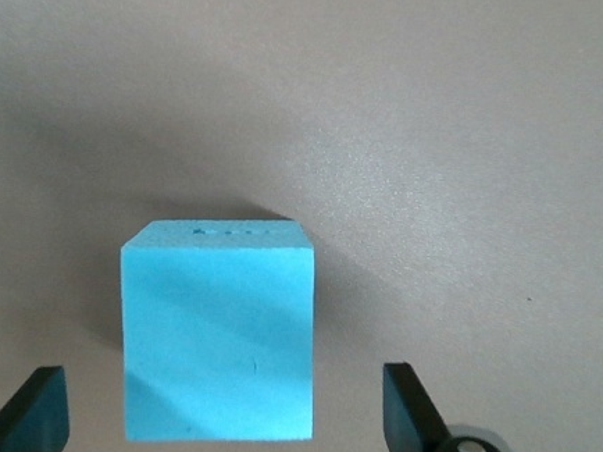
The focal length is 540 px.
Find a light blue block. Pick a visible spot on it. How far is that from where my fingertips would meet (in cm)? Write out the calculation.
Where the fingertips would meet: pixel (226, 373), depth ≈ 16.4 cm
Light blue block: pixel (217, 292), depth ≈ 16.3 cm
Forward = object depth − fingertip depth = 16.3 − 16.4 = -0.1 cm
Right of the fingertips ≈ -0.3 cm
Down from the fingertips ≈ -2.5 cm
Total distance = √(forward² + right² + down²) = √((-0.1)² + (-0.3)² + (-2.5)²) = 2.5 cm
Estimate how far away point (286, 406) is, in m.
0.164
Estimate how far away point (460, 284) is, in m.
0.220
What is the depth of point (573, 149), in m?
0.218
